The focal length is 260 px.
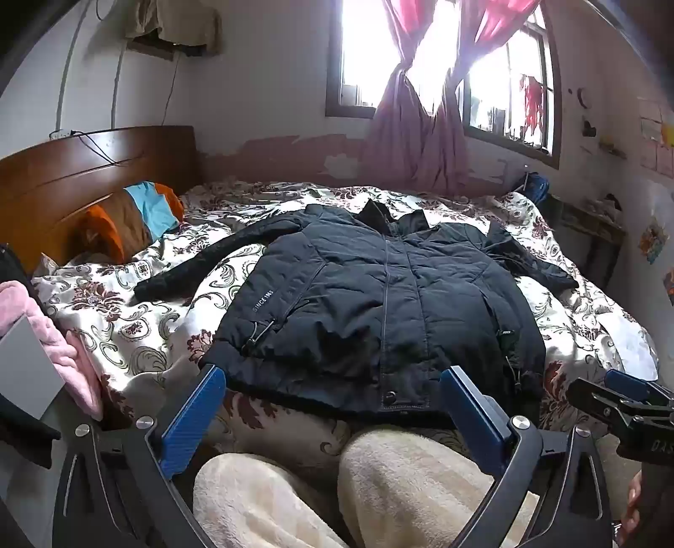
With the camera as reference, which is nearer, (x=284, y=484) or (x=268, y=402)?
(x=284, y=484)

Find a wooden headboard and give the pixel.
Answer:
(84,168)

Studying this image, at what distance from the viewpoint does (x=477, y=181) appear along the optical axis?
1.373 meters

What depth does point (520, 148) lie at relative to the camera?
1.217 m

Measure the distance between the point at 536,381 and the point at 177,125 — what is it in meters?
1.774

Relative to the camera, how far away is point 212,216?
1.008 meters

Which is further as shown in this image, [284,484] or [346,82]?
[346,82]

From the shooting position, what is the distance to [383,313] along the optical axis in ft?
1.264

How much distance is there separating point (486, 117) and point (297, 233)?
1599 mm

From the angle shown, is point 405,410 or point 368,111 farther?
point 368,111

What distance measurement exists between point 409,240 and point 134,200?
3.237 ft

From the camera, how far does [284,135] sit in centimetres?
131.4

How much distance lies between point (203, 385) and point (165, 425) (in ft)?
0.088

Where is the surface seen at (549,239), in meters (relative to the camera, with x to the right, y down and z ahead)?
(1.042, -0.252, 0.906)

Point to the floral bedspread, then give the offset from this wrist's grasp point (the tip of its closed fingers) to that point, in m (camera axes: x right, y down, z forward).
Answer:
(139, 333), offset (-0.367, 0.043, 0.260)

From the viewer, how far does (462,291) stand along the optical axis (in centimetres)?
41.2

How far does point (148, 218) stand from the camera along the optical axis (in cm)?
74.6

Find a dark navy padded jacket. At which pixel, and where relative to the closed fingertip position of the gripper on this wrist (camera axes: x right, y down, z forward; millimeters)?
[379, 295], offset (77, -30, 292)

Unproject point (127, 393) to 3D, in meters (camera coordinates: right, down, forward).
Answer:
(-0.340, 0.168, 0.307)

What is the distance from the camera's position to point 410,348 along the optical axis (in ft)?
1.085
